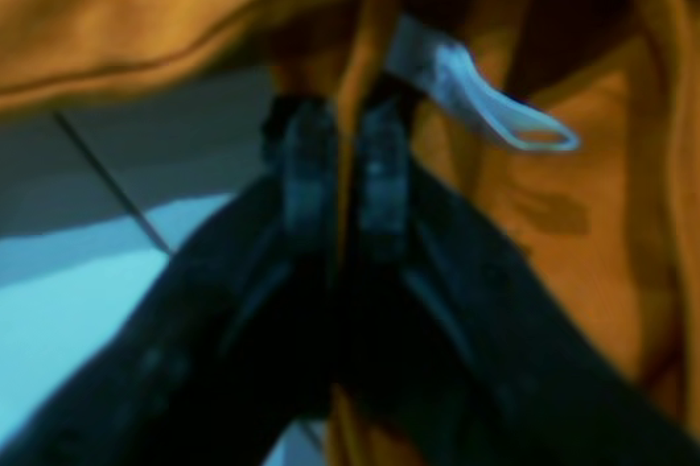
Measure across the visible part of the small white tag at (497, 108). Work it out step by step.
Actual size ≈ 3.4 cm
Edges: (392, 36), (560, 152)
Size in the image = √((560 - 392)² + (152 - 36)²) = 204 px
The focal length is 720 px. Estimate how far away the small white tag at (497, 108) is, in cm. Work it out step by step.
Depth = focal length × actual size / size in the image = 720 × 3.4 / 204 = 12.0 cm
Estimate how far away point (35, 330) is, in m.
0.128
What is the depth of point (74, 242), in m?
0.129
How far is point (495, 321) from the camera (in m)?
0.073
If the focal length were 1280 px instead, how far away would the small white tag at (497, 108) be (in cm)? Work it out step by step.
Depth = focal length × actual size / size in the image = 1280 × 3.4 / 204 = 21.3 cm
